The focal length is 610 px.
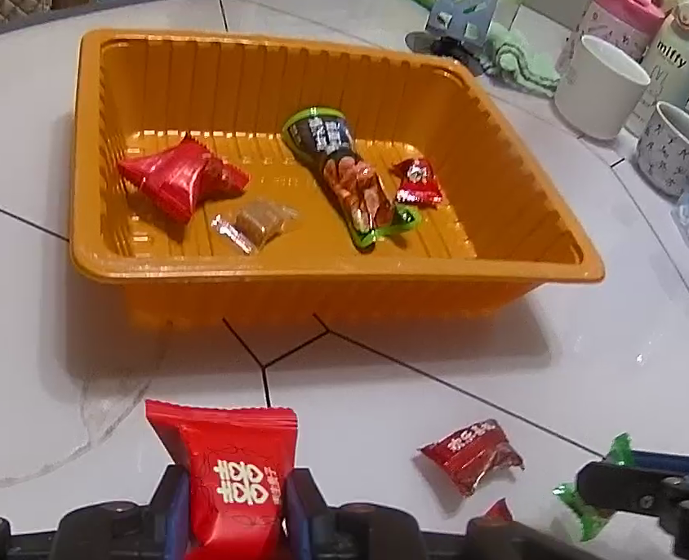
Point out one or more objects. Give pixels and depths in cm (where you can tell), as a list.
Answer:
- small red candy [418, 183]: 41.0 cm
- red candy packet [231, 485]: 14.1 cm
- long green-and-black snack pack [341, 172]: 37.7 cm
- red pillow packet [178, 175]: 32.0 cm
- small clear-wrapped brown sweet [257, 224]

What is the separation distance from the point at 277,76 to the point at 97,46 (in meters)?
0.123

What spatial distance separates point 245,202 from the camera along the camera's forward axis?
36.5 centimetres

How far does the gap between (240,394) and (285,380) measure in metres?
0.024

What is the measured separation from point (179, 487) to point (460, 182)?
1.108 feet

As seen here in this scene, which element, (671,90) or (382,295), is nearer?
(382,295)

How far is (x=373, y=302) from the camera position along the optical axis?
1.047ft

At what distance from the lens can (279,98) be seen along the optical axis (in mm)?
407

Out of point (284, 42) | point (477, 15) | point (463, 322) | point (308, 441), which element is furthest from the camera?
point (477, 15)

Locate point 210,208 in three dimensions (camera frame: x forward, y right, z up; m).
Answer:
(0.353, -0.079, 0.043)

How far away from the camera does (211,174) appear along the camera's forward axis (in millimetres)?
337

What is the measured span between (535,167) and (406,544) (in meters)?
0.325

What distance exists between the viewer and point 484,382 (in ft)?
1.096

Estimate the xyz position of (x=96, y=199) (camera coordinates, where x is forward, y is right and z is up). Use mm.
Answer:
(243, -104, 36)

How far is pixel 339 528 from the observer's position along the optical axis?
104 millimetres

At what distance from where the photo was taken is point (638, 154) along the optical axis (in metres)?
0.579

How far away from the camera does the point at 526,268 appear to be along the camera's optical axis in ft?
0.985

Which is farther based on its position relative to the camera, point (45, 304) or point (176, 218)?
point (176, 218)
